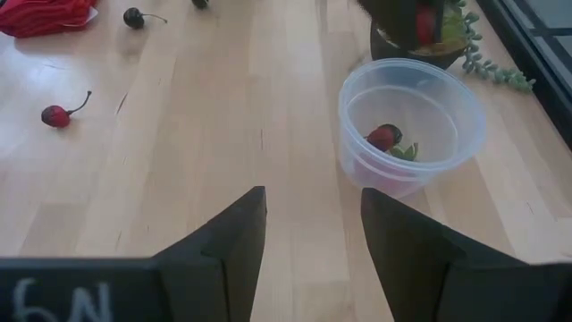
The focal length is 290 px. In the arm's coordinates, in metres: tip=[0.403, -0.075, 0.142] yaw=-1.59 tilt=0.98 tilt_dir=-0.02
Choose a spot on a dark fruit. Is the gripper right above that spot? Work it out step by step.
Dark fruit: at (54, 114)
Where the gripper would land: (299, 294)
Error right in the picture ≈ -0.254 m
Error up in the picture ≈ 0.169 m
Picture right, in the arm's axes = (cos(yaw), sin(yaw)) = (cos(-1.59), sin(-1.59)) = (-0.019, -1.000)
Picture up, in the arm's axes = (-sin(yaw), cos(yaw)) = (1.000, -0.019)
Move = error right · picture right + error up · picture up = -0.254 · (-0.019, -1.000) + 0.169 · (1.000, -0.019) = (0.174, 0.251) m
Target = tip + move = (0.403, -0.075) + (0.174, 0.251) = (0.577, 0.176) m
Distance to move = √(0.174² + 0.251²) = 0.305 m
Lined up (within 0.02 m)? 0.305 ≥ 0.02, so no
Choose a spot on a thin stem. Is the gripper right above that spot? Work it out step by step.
Thin stem: at (80, 107)
Where the gripper would land: (299, 294)
Error right in the picture ≈ -0.243 m
Error up in the picture ≈ 0.192 m
Picture right, in the arm's axes = (cos(yaw), sin(yaw)) = (cos(-1.59), sin(-1.59)) = (-0.019, -1.000)
Picture up, in the arm's axes = (-sin(yaw), cos(yaw)) = (1.000, -0.019)
Move = error right · picture right + error up · picture up = -0.243 · (-0.019, -1.000) + 0.192 · (1.000, -0.019) = (0.197, 0.239) m
Target = tip + move = (0.403, -0.075) + (0.197, 0.239) = (0.600, 0.164) m
Distance to move = √(0.197² + 0.239²) = 0.310 m
Lined up (within 0.02 m)? 0.310 ≥ 0.02, so no
